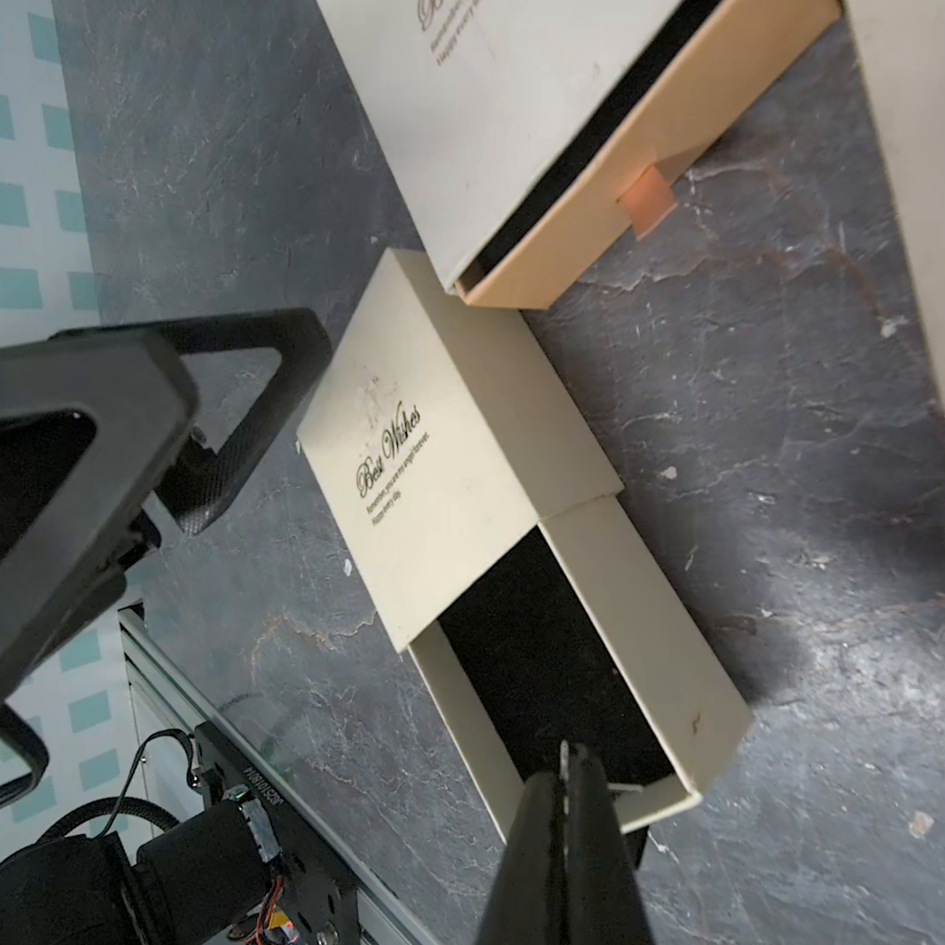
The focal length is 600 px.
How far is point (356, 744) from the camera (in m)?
0.292
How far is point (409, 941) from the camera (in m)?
0.294
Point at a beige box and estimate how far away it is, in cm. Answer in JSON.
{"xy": [462, 470], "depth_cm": 15.0}
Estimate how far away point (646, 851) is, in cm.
17.9
